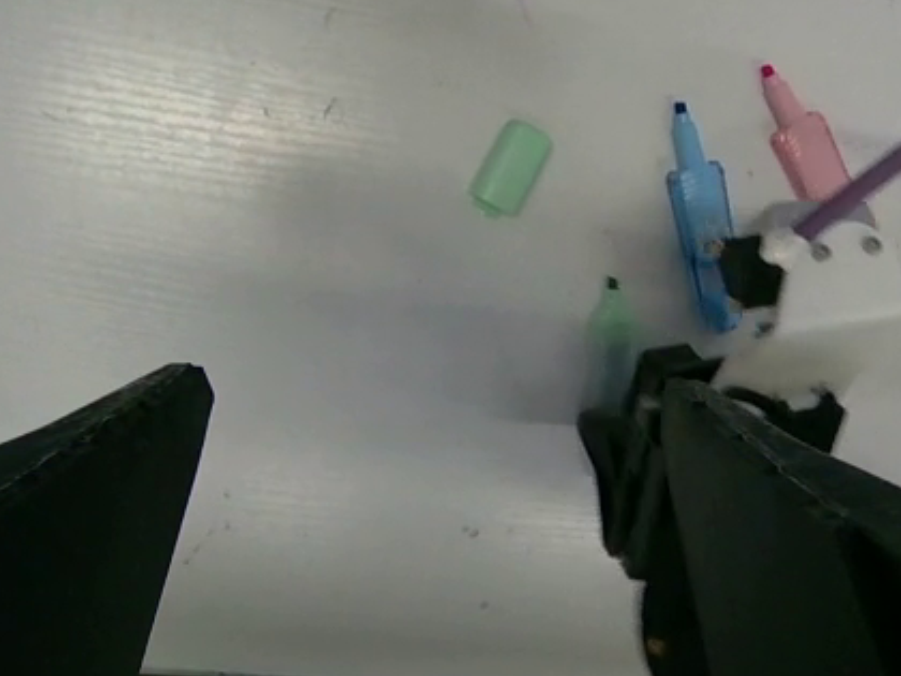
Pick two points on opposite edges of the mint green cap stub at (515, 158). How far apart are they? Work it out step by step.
Actual size ≈ 4.5 cm
Endpoints: (487, 215), (532, 125)
Size in pixels = √((532 - 487)² + (215 - 125)²) = 101 px
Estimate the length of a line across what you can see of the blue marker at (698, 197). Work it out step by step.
Actual size ≈ 11.2 cm
Endpoints: (681, 103), (723, 331)
Size in pixels = √((723 - 681)² + (331 - 103)²) = 232 px
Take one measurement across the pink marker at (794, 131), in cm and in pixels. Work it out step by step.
Actual size ≈ 2.8 cm
Endpoints: (770, 143), (822, 118)
Size in pixels = √((822 - 770)² + (143 - 118)²) = 58 px
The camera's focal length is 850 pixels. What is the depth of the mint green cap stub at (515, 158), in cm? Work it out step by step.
Distance = focal length × actual size / size in pixels = 850 × 4.5 / 101 = 37.9 cm
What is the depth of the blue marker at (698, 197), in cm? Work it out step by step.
Distance = focal length × actual size / size in pixels = 850 × 11.2 / 232 = 41.0 cm
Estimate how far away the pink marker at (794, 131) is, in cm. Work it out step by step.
Distance = focal length × actual size / size in pixels = 850 × 2.8 / 58 = 41.0 cm
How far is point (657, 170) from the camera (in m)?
0.406
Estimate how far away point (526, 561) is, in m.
0.422
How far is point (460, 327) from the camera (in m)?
0.398
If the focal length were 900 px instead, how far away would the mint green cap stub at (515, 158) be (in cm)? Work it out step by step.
Distance = focal length × actual size / size in pixels = 900 × 4.5 / 101 = 40.1 cm
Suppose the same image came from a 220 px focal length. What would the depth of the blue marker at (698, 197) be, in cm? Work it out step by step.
Distance = focal length × actual size / size in pixels = 220 × 11.2 / 232 = 10.6 cm
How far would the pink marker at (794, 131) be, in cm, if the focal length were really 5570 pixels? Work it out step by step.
Distance = focal length × actual size / size in pixels = 5570 × 2.8 / 58 = 268.9 cm
